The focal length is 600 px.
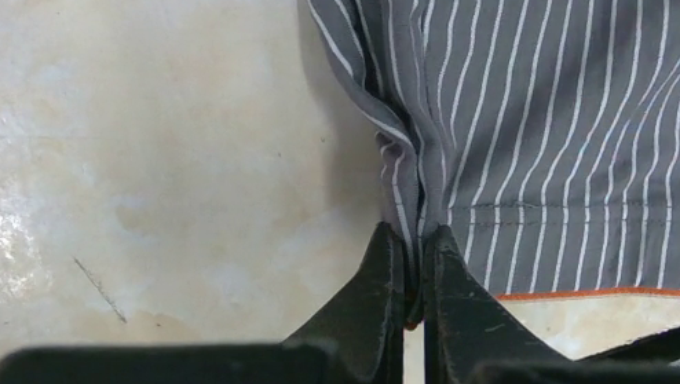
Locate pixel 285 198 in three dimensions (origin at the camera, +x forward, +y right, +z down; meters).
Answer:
(0.155, -0.013, 0.002)

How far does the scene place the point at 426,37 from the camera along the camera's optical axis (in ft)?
0.50

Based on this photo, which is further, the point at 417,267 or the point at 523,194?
the point at 523,194

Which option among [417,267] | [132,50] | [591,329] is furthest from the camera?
[591,329]

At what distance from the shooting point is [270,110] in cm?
15.0

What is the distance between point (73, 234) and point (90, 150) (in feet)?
0.07

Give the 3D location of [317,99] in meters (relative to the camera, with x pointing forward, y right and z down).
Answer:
(0.151, -0.005, -0.023)

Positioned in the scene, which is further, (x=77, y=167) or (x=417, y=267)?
(x=77, y=167)

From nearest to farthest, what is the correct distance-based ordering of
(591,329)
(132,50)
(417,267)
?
(417,267) → (132,50) → (591,329)

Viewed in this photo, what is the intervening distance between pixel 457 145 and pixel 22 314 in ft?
0.38

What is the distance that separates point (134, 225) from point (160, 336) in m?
0.03

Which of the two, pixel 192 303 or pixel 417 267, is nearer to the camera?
pixel 417 267

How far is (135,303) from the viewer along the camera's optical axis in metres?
0.16

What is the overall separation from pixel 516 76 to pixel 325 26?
0.173 ft

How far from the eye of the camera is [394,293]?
10.0 centimetres

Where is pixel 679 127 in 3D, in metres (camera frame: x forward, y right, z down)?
(0.162, 0.099, -0.019)

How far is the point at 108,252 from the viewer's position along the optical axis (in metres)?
0.15

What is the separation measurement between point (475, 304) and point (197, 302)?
0.09m

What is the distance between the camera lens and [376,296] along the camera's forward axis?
9.9cm

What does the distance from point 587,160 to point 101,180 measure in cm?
12.7

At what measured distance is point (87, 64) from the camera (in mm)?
142

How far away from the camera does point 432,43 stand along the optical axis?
0.15 m

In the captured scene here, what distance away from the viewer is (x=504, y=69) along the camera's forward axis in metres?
0.15
